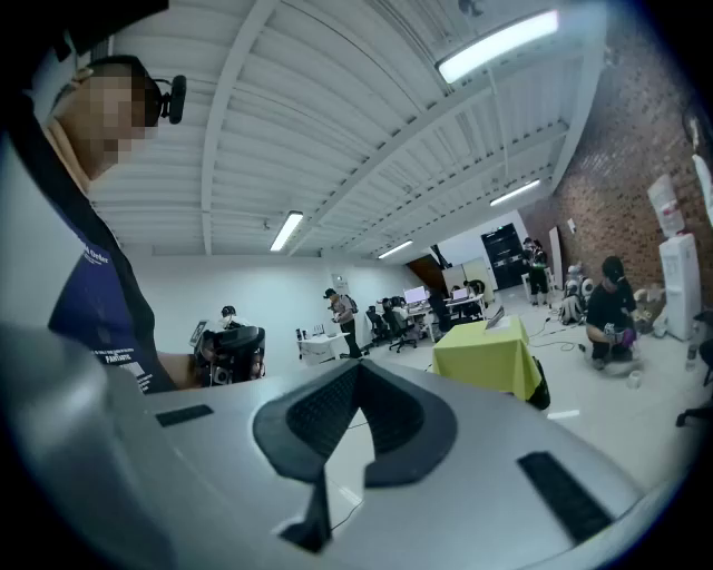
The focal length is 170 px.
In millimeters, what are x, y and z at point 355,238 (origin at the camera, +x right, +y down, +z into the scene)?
(-69, -1109, 4355)

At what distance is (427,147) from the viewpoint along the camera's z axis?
71.90 inches

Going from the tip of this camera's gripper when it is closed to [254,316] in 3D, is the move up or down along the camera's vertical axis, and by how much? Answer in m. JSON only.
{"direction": "down", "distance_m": 0.675}

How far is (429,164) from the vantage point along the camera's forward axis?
84.79 inches

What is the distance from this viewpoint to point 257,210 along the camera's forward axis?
92.73 inches

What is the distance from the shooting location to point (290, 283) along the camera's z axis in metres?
3.754

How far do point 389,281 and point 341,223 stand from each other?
3350 mm

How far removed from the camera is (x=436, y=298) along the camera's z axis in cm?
308.9

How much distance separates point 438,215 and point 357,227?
219.3cm

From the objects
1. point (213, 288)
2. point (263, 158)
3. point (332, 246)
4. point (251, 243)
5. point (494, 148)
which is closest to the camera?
point (263, 158)

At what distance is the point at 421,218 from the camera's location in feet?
13.350

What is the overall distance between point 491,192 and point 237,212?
526.1 centimetres

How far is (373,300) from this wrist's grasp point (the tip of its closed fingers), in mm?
5215

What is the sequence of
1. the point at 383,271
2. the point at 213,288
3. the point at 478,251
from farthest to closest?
the point at 478,251
the point at 383,271
the point at 213,288

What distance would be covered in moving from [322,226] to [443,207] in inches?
114.67

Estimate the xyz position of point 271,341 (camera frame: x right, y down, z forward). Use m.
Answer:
(-1.782, 1.238, 3.105)

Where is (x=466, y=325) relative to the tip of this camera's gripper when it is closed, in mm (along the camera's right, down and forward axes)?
(1032, 376, 1311)

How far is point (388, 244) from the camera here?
535.8 cm

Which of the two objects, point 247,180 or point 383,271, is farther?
point 383,271

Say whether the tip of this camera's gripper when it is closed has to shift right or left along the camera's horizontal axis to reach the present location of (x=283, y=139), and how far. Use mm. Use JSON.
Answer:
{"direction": "left", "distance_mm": 782}

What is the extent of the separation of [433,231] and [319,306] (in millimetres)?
3982

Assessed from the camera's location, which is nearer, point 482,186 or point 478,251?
point 482,186

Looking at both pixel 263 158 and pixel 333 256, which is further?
pixel 333 256

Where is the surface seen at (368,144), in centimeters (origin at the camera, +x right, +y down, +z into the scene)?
(11.5, -164.1, 169.2)

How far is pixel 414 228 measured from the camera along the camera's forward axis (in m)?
4.623

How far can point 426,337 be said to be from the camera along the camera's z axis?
13.000 feet

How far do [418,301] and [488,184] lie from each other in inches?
130.11
